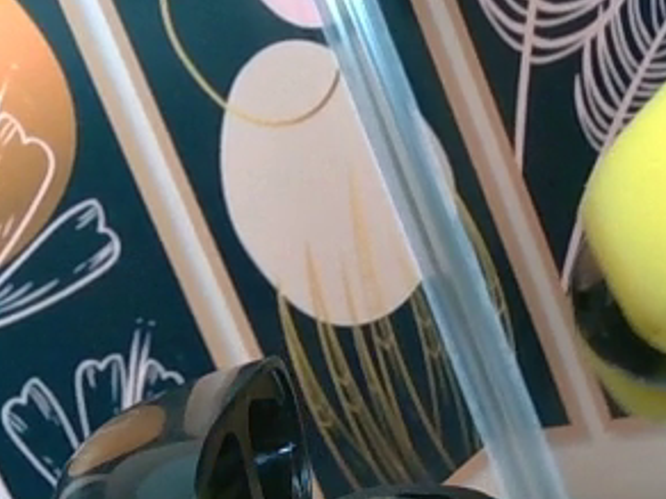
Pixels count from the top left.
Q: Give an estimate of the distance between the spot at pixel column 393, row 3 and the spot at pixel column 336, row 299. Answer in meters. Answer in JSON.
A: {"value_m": 0.271}
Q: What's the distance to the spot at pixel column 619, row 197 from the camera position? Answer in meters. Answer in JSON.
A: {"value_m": 0.063}
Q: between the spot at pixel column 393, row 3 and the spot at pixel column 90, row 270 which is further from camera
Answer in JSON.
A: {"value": "spot at pixel column 393, row 3"}
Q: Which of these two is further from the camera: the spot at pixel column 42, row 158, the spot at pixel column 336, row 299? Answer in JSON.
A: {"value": "spot at pixel column 336, row 299"}
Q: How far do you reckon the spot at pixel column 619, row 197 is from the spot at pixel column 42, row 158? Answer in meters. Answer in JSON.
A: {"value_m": 0.589}
